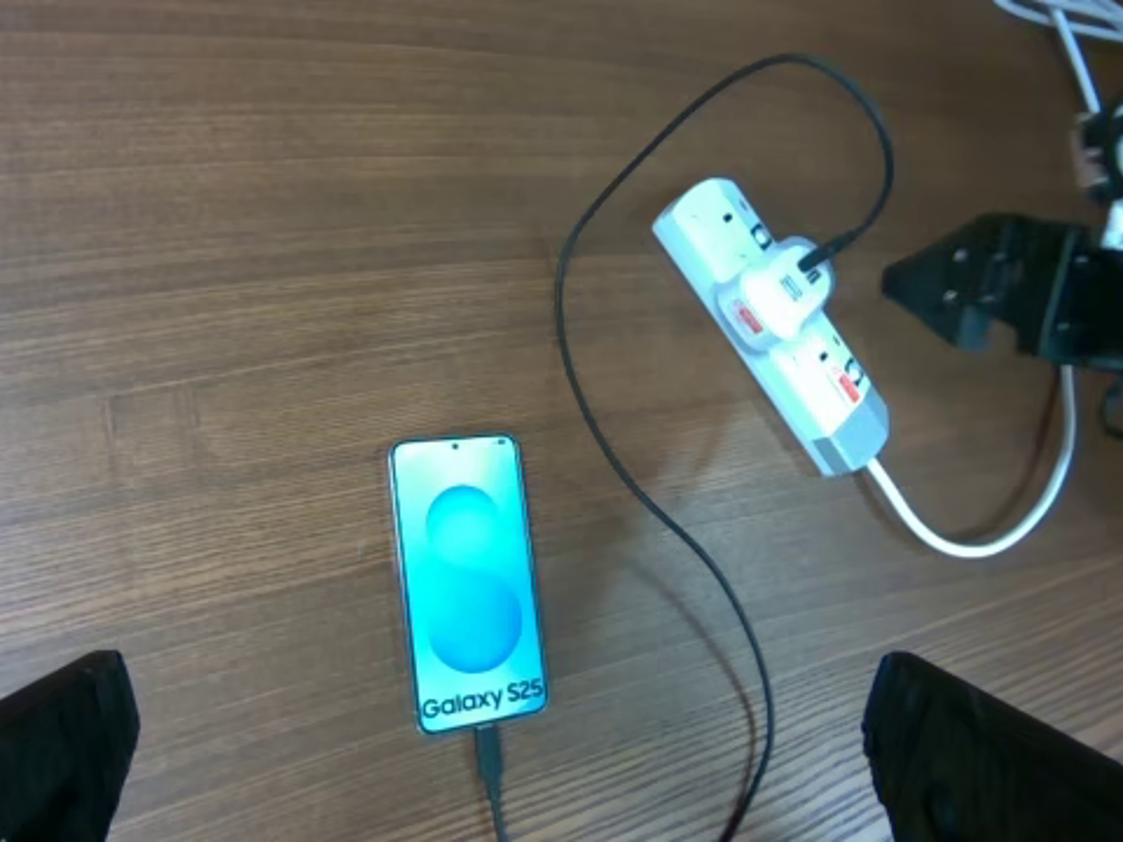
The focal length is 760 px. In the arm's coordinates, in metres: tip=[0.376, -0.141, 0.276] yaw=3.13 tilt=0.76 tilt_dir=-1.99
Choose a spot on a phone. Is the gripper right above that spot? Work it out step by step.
Phone: pixel (452, 475)
Spot straight below the gripper: (287, 617)
Error right in the image ≈ 0.078 m
Error up in the image ≈ 0.073 m
Image right, in the arm's axes = (cos(yaw), sin(yaw)) = (cos(3.13), sin(3.13)) = (-1.000, 0.012)
Image up, in the arm's axes = (-sin(yaw), cos(yaw)) = (-0.012, -1.000)
Move = error right × image right + error up × image up = 0.078 × (-1.000, 0.012) + 0.073 × (-0.012, -1.000) = (-0.079, -0.072) m
Target = tip + move = (0.376, -0.141) + (-0.079, -0.072) = (0.297, -0.213) m
Length of the move = √((-0.079)² + (-0.072)²) = 0.107 m
Lined up (within 0.02 m)? 0.107 ≥ 0.02, so no
